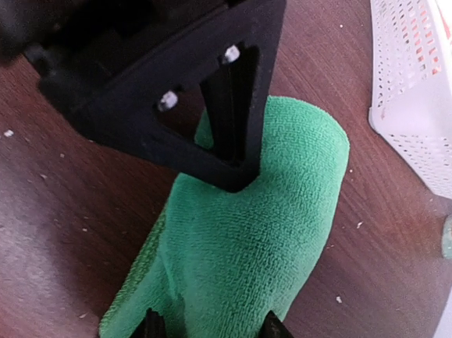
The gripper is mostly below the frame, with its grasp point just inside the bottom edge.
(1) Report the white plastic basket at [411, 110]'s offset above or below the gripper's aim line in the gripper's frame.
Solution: Move the gripper 7.5 cm up.
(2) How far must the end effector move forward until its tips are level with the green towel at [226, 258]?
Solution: 1.3 cm or so.
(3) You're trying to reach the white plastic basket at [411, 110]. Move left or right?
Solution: Right, judging by the image.
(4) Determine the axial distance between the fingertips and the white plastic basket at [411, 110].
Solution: Looks like 11.0 cm.
